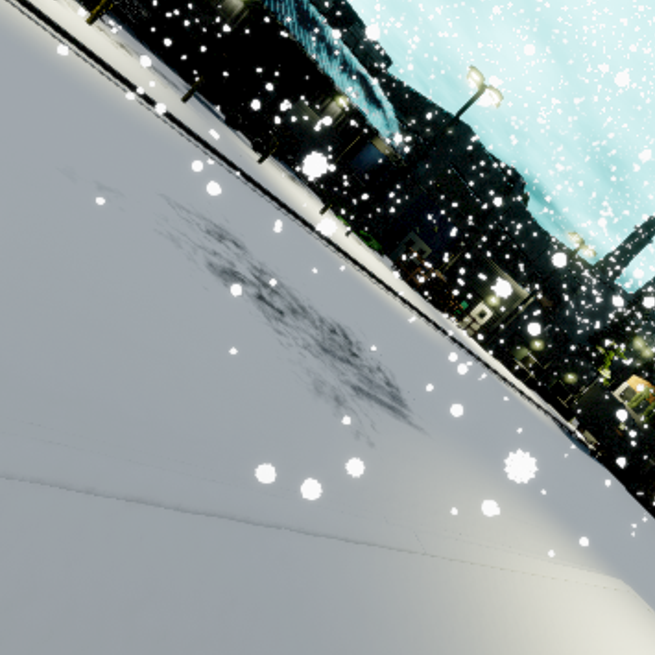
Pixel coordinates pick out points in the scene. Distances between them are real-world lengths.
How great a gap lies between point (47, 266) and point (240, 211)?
995 cm

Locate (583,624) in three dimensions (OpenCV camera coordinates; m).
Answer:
(3.98, 4.59, 8.72)

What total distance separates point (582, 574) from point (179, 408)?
29.4ft

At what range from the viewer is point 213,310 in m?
8.64

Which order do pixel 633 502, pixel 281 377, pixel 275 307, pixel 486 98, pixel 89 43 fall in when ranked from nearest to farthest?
1. pixel 486 98
2. pixel 281 377
3. pixel 275 307
4. pixel 89 43
5. pixel 633 502

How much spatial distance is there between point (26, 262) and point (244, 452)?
9.00 feet

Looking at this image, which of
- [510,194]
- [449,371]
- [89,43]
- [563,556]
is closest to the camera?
[563,556]

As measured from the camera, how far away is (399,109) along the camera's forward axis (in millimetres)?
43574

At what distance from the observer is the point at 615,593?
11878mm

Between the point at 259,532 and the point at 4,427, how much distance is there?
189cm

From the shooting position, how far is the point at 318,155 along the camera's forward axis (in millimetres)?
2051

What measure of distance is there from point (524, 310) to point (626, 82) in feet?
112

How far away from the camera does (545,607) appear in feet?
26.4

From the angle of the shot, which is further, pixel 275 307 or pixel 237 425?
pixel 275 307

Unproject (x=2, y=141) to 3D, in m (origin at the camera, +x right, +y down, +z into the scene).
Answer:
(-3.99, -2.34, 7.99)

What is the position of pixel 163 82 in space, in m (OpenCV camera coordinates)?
(-6.30, -9.70, 24.25)

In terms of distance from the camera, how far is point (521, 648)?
644cm

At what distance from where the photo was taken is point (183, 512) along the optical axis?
14.0 ft

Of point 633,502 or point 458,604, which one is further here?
point 633,502

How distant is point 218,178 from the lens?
1734 centimetres

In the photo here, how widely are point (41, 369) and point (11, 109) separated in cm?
596

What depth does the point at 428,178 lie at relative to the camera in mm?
39234

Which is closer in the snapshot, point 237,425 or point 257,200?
point 237,425
